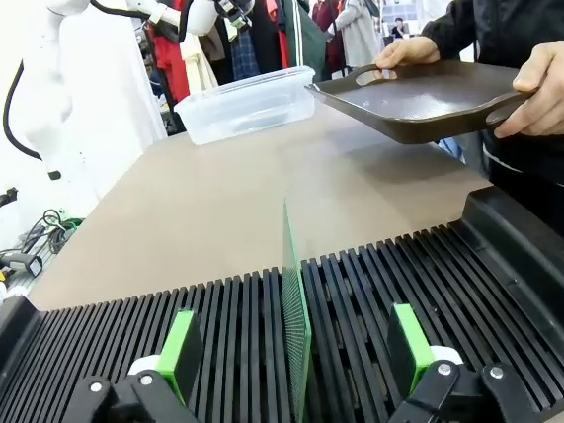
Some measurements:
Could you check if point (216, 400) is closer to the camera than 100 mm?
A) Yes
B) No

B

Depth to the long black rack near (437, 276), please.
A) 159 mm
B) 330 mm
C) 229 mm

C

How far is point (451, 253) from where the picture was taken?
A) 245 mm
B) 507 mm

A

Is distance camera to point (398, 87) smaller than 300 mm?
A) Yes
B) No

B

